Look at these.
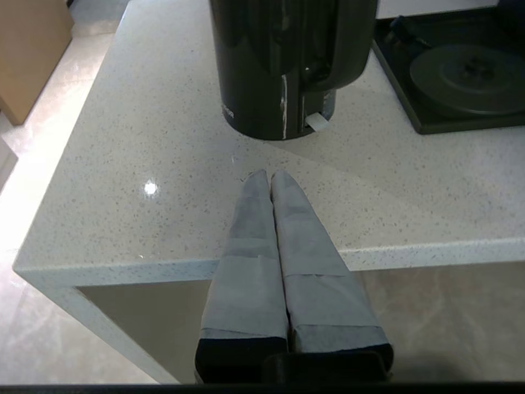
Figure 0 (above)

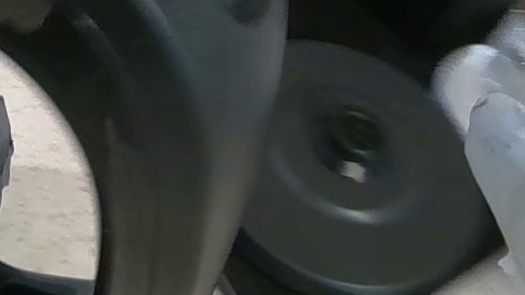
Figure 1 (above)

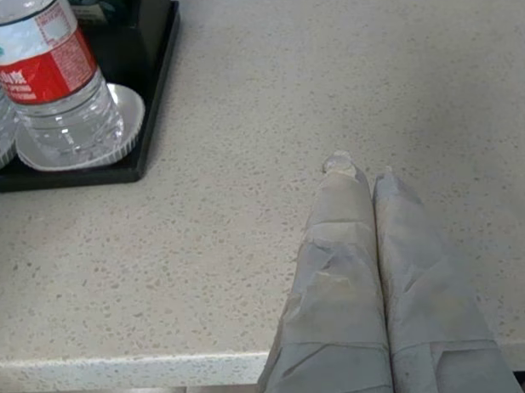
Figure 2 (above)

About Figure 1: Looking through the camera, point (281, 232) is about 0.27 metres away.
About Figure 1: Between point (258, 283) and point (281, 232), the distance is 0.02 metres.
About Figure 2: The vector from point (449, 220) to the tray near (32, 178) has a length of 0.27 metres.
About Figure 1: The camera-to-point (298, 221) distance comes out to 0.27 metres.
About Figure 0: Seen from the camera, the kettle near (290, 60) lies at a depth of 0.32 metres.
